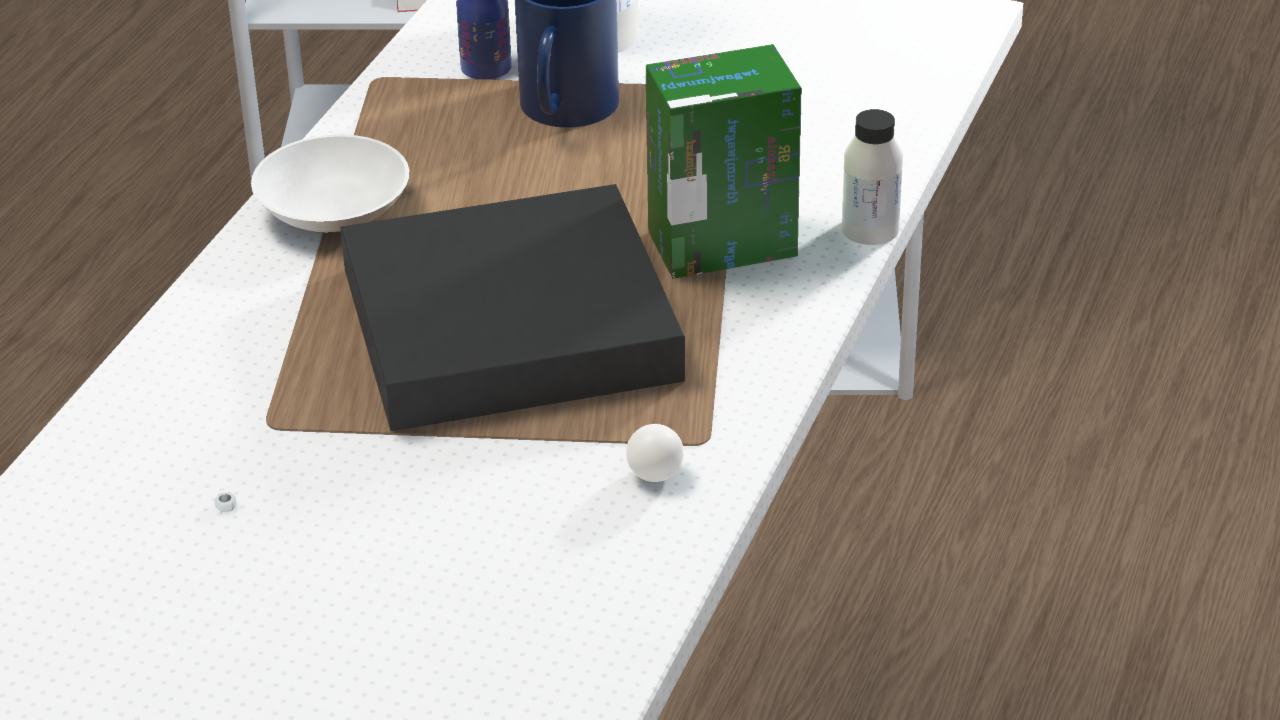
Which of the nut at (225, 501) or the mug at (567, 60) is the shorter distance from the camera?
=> the nut
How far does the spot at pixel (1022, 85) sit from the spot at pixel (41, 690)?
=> around 2.61 meters
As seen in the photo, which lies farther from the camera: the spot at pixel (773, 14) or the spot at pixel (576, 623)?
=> the spot at pixel (773, 14)
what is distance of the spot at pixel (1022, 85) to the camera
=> around 3.97 meters
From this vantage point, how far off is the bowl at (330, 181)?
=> around 2.08 meters
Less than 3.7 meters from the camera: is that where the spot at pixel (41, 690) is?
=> yep
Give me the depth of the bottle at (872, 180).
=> around 1.98 meters
